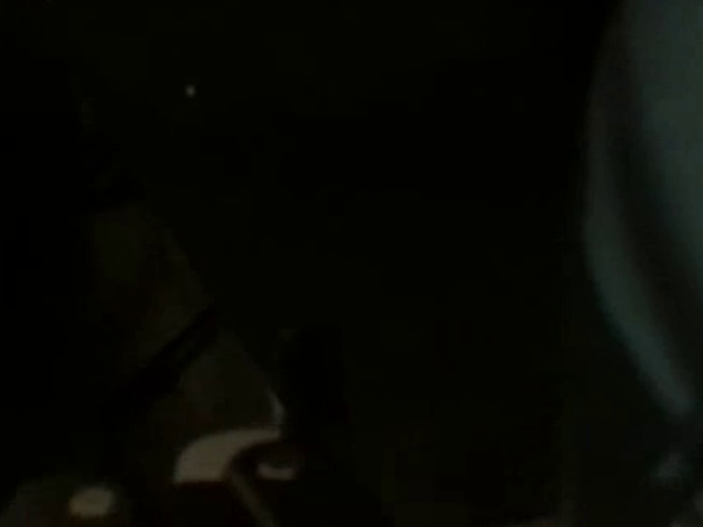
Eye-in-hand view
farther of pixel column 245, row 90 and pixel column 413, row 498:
pixel column 413, row 498
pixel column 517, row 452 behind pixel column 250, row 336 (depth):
10.5cm
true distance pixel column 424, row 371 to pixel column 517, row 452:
8.3cm
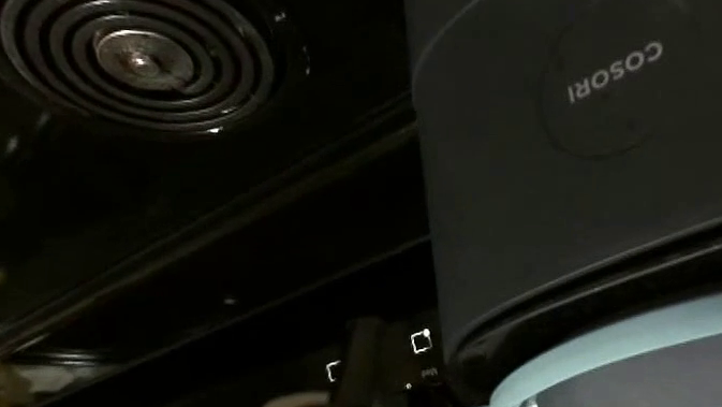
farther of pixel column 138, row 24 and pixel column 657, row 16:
pixel column 138, row 24
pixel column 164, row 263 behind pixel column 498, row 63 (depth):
41.5cm
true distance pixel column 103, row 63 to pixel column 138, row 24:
4.3cm
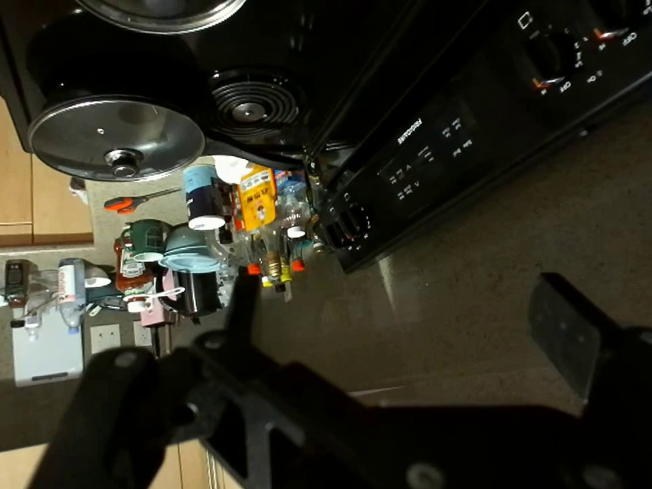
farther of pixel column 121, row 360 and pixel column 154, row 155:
pixel column 154, row 155
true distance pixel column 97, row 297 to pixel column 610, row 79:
180.8cm
